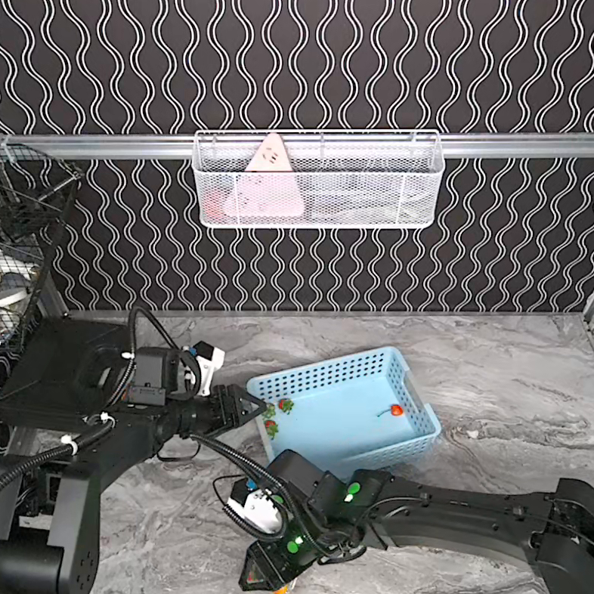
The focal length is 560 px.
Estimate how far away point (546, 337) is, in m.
1.19
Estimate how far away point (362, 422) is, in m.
1.08
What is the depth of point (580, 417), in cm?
106.0
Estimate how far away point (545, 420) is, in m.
1.05
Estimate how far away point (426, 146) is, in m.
0.92
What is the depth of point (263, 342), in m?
1.18
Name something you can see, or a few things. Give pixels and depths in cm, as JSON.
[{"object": "pink triangular object", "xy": [267, 187], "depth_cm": 87.4}, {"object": "white items in corner basket", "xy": [2, 283], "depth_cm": 88.4}]
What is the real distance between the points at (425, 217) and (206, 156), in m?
0.38
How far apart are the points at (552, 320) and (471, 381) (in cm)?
27.4
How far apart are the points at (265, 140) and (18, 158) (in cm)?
42.3
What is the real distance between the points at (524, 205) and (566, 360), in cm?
32.6
